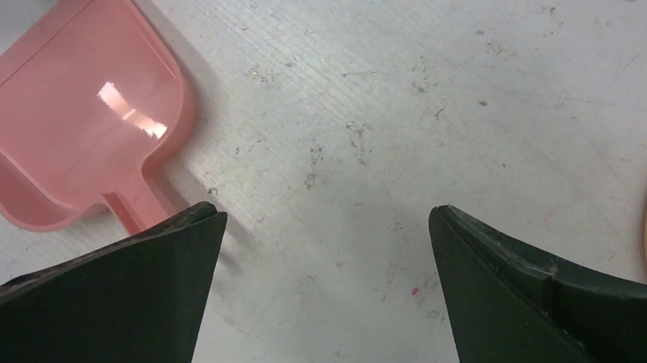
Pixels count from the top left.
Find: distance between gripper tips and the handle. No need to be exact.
approx 130 mm
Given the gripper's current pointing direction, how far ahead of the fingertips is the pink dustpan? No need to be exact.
108 mm along the approach axis.
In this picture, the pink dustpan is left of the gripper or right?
Left, that's it.
